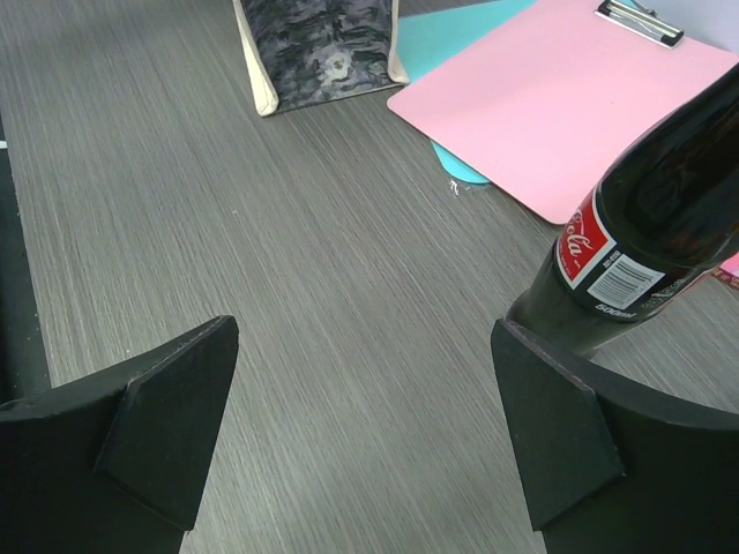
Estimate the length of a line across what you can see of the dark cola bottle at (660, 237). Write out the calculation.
Actual size ≈ 5.8 cm
Opposite edges: (608, 171), (695, 282)
Size in pixels = √((695 − 608)² + (282 − 171)²) = 141 px
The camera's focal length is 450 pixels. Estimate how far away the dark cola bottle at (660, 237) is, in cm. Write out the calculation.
Distance = focal length × actual size / size in pixels = 450 × 5.8 / 141 = 18.5 cm
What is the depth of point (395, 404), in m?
0.322
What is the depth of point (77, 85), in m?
0.479
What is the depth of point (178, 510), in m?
0.105
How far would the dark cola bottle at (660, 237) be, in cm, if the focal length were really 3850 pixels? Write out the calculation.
Distance = focal length × actual size / size in pixels = 3850 × 5.8 / 141 = 158.4 cm
